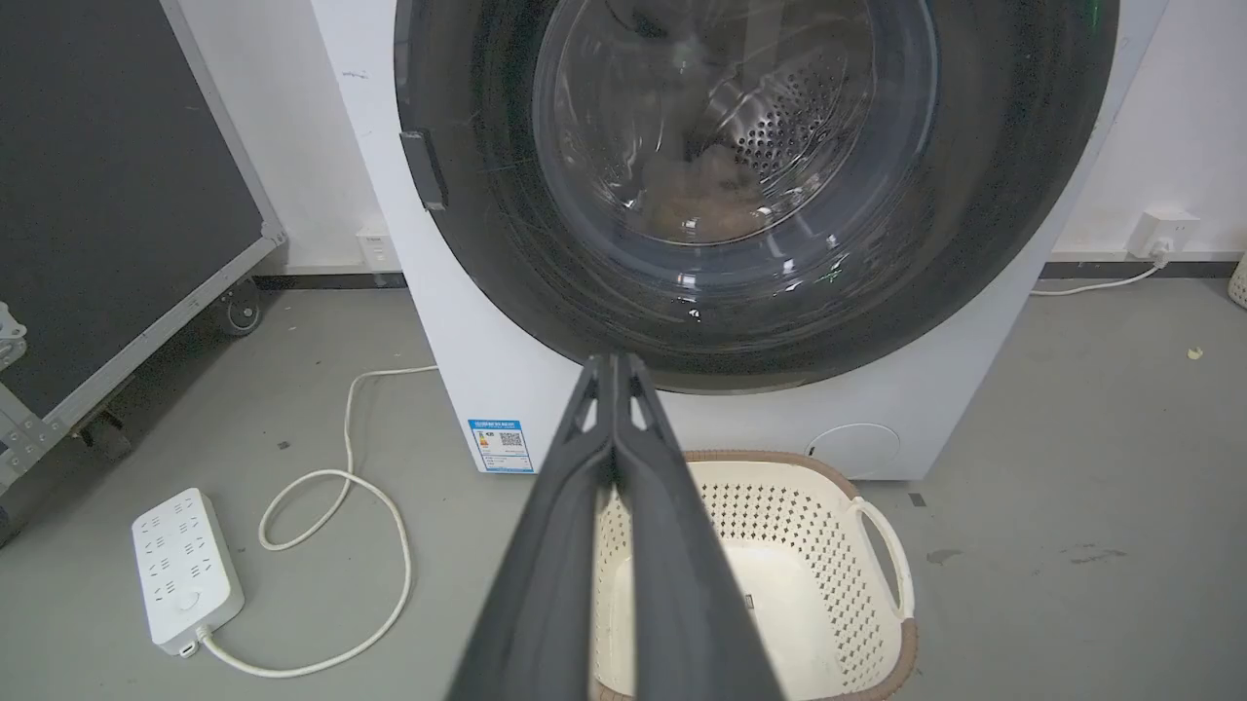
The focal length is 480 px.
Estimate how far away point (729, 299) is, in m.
0.449
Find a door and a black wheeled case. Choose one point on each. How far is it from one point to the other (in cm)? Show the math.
Door: pixel (508, 243), depth: about 41.4 cm
Black wheeled case: pixel (107, 174), depth: about 70.9 cm
Difference across the image: about 74.5 cm
Depth difference = 70.9 - 41.4 = 29.5 cm
Total distance = sqrt(difference across the image^2 + depth difference^2) = sqrt(74.5^2 + 29.5^2) = 80.1 cm
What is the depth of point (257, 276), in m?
1.183
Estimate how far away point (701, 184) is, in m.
0.435
